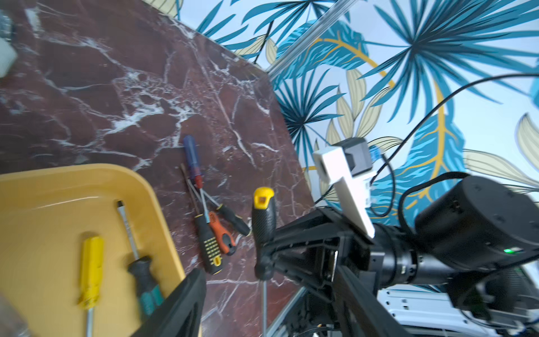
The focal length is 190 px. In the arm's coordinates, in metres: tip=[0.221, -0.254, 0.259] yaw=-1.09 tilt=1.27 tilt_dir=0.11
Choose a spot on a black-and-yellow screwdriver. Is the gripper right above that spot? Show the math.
Black-and-yellow screwdriver: pixel (264, 216)
Where the gripper would land: (113, 296)
Gap right in the image ≈ 0.049 m
Gap up in the image ≈ 0.058 m
Image right, in the arm's axes = (cos(yaw), sin(yaw)) = (cos(-1.09), sin(-1.09)) = (0.462, -0.887)
Image up, in the arm's axes = (-sin(yaw), cos(yaw)) = (0.887, 0.462)
Move = gap right * image right + gap up * image up = 0.049 * (0.462, -0.887) + 0.058 * (0.887, 0.462) = (0.074, -0.017) m
New position = tip + move = (0.221, -0.254) + (0.074, -0.017) = (0.295, -0.271) m
Length of the move = sqrt(0.074^2 + (-0.017)^2) = 0.076 m
Lined up (within 0.02 m)? 0.076 >= 0.02, so no
